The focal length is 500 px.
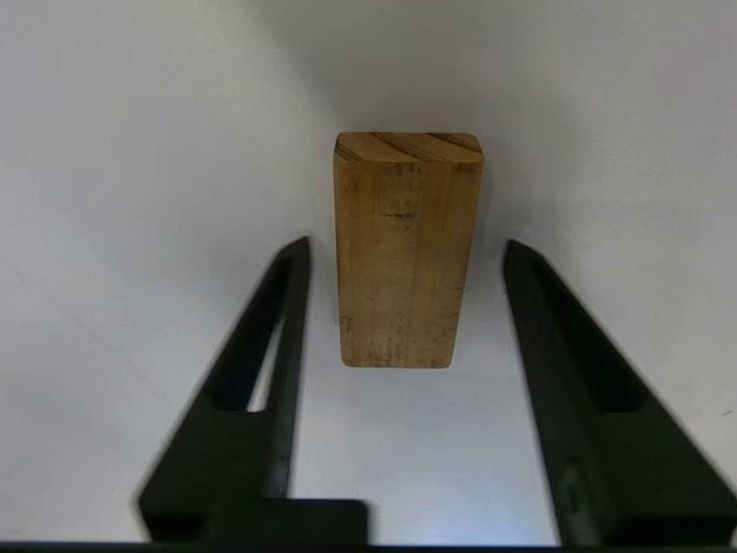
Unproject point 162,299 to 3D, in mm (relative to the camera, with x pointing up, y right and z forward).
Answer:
(-9, -81, 187)

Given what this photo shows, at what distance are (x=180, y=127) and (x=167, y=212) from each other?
32mm

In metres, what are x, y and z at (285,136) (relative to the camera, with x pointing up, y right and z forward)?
(0.043, -0.026, 0.152)

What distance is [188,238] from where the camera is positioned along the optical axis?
6.84 inches

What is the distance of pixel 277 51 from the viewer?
0.136 meters

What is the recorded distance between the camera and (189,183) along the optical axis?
0.529ft

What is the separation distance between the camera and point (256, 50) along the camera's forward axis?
0.136 m

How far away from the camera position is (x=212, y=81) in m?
0.141

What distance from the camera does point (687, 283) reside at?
18.3cm

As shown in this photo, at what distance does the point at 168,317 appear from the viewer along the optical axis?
19.2cm

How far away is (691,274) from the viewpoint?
181 millimetres

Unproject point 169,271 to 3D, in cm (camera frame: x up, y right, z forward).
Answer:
(0.2, -7.5, 18.1)

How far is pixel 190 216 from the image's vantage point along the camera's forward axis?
6.63 inches
